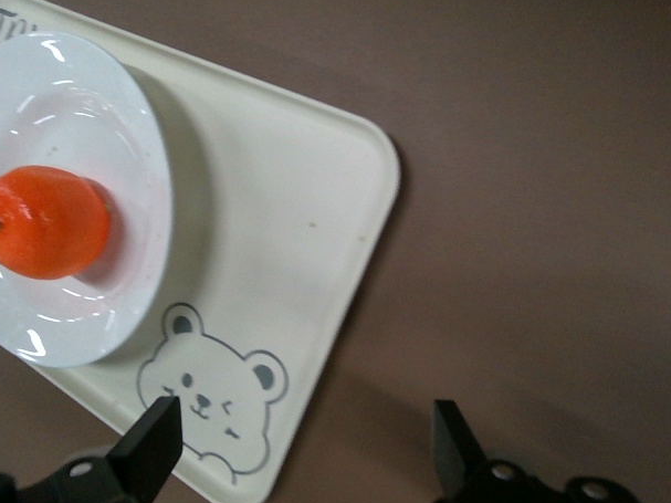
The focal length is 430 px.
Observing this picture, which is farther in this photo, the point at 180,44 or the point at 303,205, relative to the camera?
the point at 180,44

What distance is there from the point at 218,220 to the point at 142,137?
7.4 cm

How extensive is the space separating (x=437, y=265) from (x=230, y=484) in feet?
0.667

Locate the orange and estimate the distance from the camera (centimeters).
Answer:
[43,220], 25.9 centimeters

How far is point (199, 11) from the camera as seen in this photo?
28.0 centimetres

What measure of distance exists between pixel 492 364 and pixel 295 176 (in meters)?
0.155

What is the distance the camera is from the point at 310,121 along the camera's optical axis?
0.834 feet

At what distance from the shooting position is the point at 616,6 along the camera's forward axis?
0.199 meters

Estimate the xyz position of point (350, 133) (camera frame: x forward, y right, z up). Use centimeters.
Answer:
(24.5, 0.9, 6.8)

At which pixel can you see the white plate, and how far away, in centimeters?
[59, 108], 31.2 centimeters

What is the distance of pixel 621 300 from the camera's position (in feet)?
0.670

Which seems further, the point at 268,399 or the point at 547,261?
the point at 268,399

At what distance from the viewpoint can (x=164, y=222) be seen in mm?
273

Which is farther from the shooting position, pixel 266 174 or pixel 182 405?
pixel 182 405

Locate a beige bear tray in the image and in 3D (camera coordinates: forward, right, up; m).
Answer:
[281,229], at (0.264, -0.033, 0.014)

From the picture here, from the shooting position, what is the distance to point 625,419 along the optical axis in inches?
8.12

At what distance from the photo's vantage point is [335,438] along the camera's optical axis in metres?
0.262

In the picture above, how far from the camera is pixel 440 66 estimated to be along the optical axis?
0.749ft

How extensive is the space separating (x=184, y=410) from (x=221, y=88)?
0.221 m

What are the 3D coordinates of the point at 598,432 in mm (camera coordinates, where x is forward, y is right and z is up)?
(211, 132, -91)
